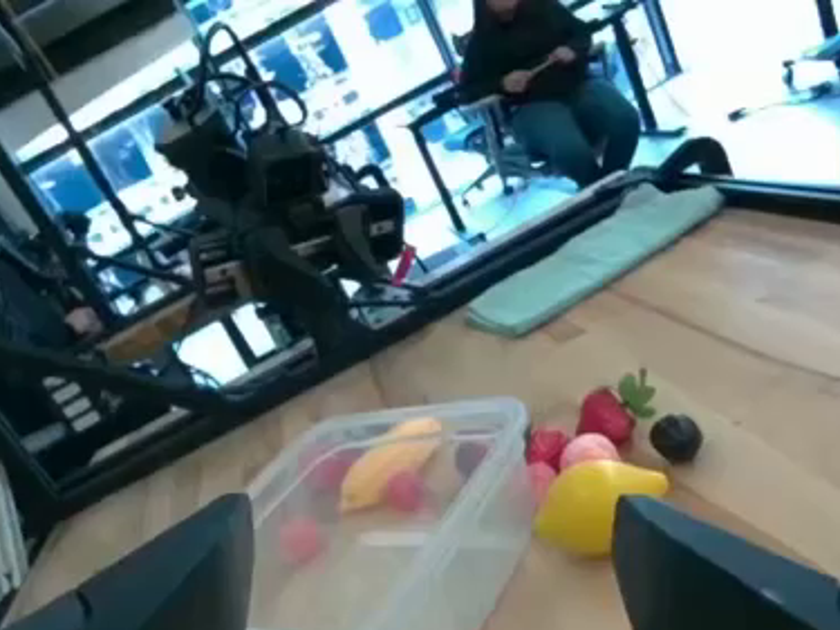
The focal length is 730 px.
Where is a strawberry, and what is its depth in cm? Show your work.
Pixel: (608, 422)
Opposite edges: (583, 408), (635, 423)
Size in pixels = sqrt((635 - 583)^2 + (423 - 408)^2) = 54 px
Real size ≈ 2.9 cm
Distance from the camera = focal length * real size / size in pixels = 730 * 2.9 / 54 = 39.2 cm
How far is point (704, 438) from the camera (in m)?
0.382
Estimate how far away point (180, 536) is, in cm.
8.8
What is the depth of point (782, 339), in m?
0.426
